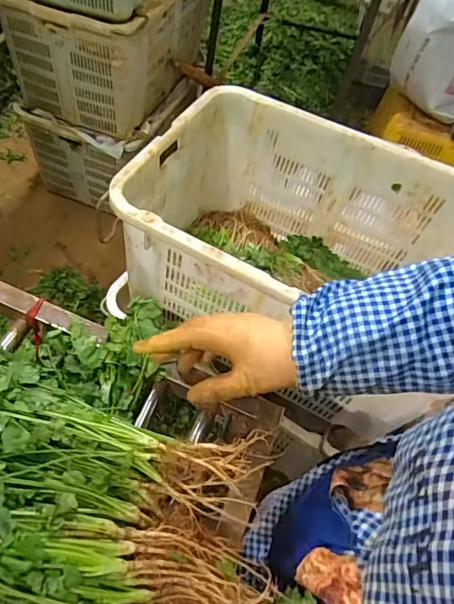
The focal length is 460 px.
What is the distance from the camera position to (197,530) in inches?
14.97

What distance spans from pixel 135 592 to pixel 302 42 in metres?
2.627

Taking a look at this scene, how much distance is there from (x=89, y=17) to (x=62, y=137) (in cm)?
41.4

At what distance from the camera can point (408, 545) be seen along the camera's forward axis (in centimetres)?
25.1

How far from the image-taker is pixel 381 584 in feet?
0.878

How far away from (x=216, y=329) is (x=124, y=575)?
21.2 cm

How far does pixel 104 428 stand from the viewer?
405 millimetres

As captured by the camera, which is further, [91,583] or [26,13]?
[26,13]

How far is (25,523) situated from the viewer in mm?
337

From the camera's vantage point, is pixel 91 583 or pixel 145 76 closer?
pixel 91 583

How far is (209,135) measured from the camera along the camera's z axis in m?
1.049

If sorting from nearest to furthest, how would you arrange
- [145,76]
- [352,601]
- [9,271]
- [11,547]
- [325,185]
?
[11,547] → [352,601] → [325,185] → [145,76] → [9,271]

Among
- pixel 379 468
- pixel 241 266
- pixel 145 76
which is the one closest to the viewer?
pixel 379 468

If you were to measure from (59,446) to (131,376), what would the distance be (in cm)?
10.5

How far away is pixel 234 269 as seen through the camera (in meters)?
0.708

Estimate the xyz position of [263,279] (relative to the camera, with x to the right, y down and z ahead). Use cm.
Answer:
(4.9, -3.4, 70.1)

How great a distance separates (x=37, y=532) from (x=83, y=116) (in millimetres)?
1325

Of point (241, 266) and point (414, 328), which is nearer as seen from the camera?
point (414, 328)

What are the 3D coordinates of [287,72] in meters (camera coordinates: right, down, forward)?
(0.276, -1.130, 2.302)

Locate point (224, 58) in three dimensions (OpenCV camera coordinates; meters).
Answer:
(-0.034, -1.273, 2.404)

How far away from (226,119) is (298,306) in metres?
0.766

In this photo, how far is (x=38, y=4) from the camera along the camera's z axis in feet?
3.695

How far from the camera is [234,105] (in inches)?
39.37
